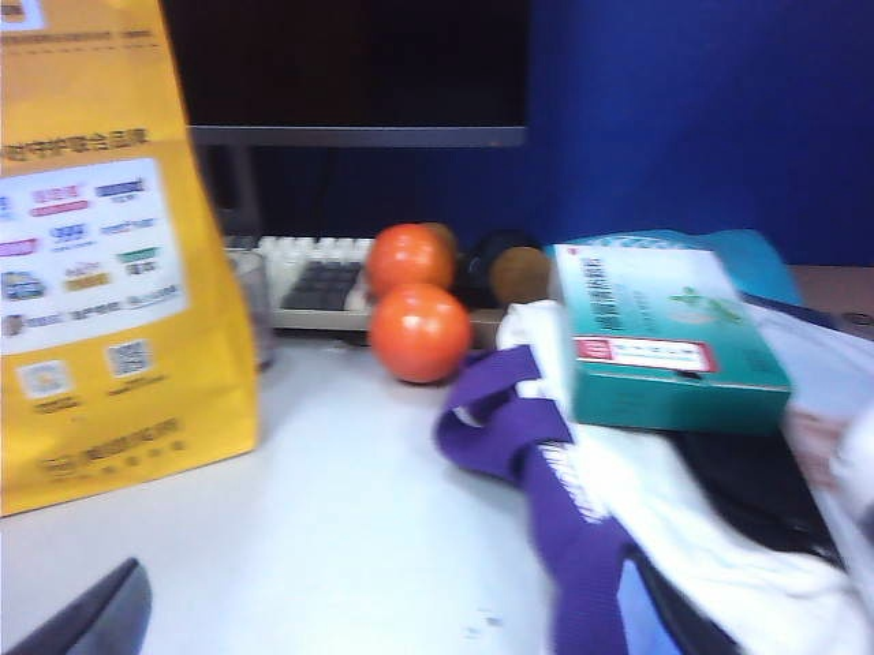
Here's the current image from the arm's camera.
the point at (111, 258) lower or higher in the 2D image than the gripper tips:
higher
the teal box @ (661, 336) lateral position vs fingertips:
right by 123 mm
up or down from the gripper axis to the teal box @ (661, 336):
down
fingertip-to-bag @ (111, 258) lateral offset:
left by 165 mm
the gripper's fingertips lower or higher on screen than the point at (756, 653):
higher
